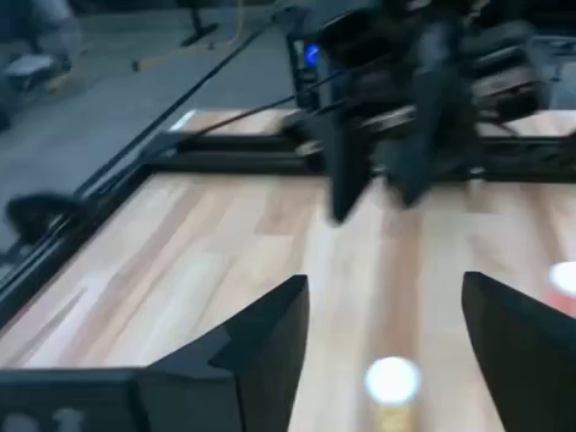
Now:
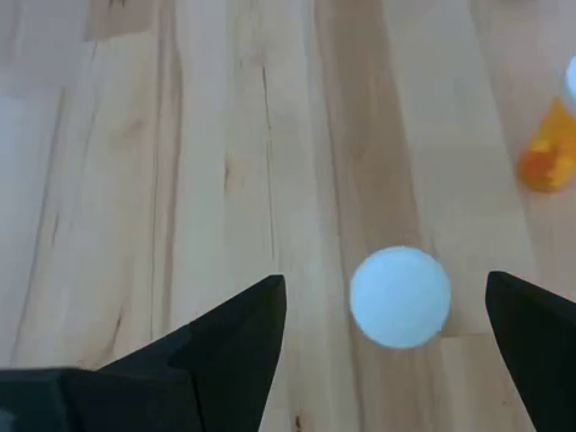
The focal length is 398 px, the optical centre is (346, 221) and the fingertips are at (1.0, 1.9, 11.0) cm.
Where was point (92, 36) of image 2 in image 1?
[258, 231]
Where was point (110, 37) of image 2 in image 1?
[266, 235]
